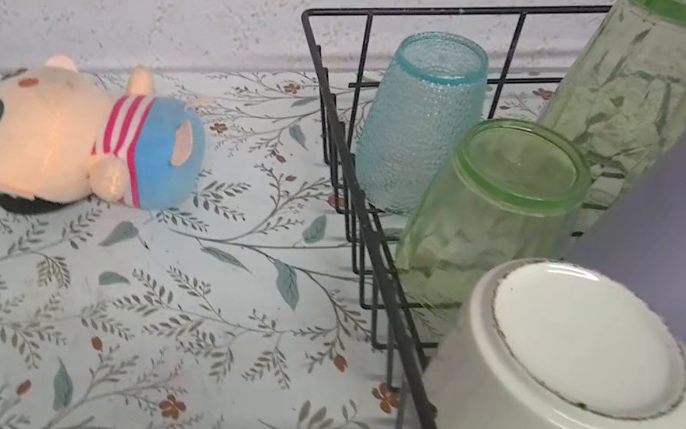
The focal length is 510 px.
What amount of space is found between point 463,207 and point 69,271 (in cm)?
25.5

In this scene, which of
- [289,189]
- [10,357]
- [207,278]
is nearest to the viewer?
[10,357]

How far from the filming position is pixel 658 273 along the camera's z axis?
328 millimetres

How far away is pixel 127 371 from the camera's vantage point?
29.7 cm

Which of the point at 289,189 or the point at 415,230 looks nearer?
the point at 415,230

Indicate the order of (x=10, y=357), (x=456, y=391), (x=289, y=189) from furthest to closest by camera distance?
(x=289, y=189) → (x=10, y=357) → (x=456, y=391)

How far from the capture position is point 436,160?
1.175 ft

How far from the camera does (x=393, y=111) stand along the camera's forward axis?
1.160 feet

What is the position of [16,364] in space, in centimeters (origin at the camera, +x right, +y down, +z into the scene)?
(-20.1, 8.9, 28.0)

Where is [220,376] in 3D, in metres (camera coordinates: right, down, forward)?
(-0.076, 0.093, 0.310)

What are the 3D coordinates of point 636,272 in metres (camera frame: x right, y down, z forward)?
(0.147, 0.028, 0.335)

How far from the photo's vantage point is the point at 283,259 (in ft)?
1.240

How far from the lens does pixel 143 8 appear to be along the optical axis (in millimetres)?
491

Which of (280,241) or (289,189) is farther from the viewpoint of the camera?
(289,189)

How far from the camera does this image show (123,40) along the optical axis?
50.6 centimetres

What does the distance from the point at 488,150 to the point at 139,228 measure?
0.238 meters

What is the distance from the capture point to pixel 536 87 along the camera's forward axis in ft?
1.898

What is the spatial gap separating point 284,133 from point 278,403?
0.781ft

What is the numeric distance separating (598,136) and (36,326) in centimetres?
37.0

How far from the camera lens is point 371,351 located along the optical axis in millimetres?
346

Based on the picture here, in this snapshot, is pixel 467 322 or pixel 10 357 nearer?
pixel 467 322

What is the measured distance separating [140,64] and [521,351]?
0.458m

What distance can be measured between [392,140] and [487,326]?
147 mm
